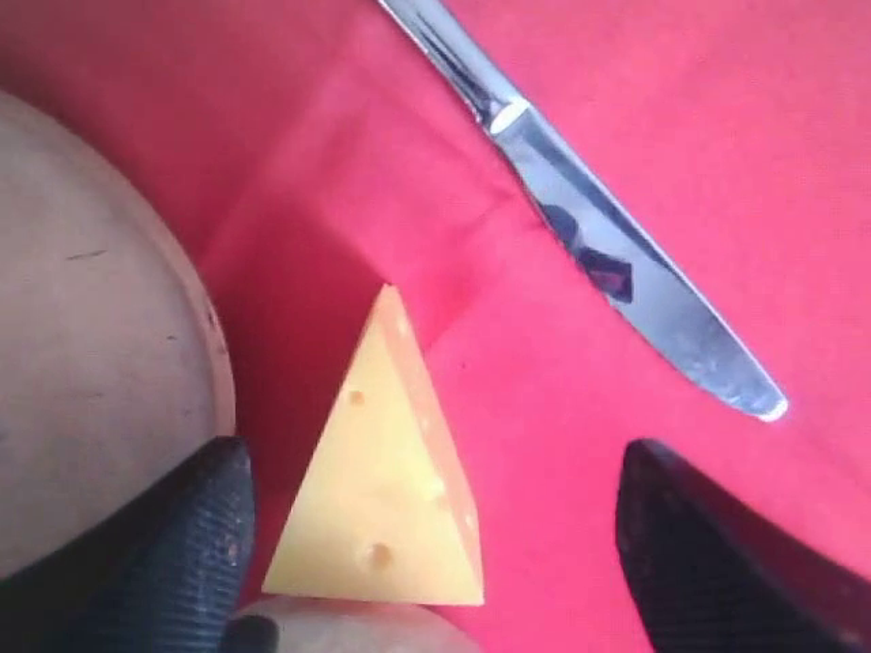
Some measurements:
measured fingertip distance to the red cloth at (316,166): 76 millimetres.
